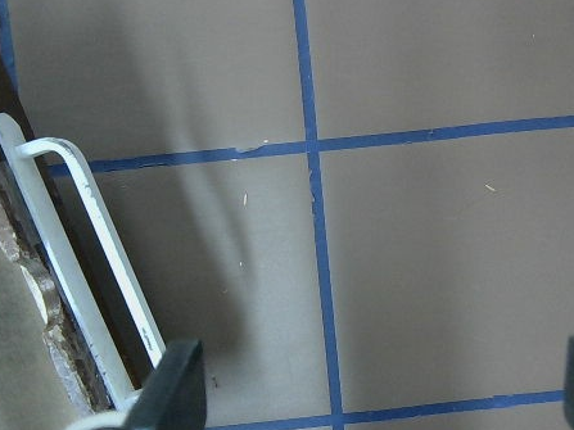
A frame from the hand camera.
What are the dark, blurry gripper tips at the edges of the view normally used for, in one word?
Gripping

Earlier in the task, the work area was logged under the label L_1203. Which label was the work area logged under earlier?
The work area was logged under the label L_1203.

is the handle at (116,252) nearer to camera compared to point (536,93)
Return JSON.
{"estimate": true}

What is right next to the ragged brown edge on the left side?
White tube-like bars run right next to the ragged brown edge.

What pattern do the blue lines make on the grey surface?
The blue lines cross each other to make a grid of large rectangles.

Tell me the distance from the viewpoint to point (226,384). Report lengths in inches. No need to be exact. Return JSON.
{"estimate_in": 20}

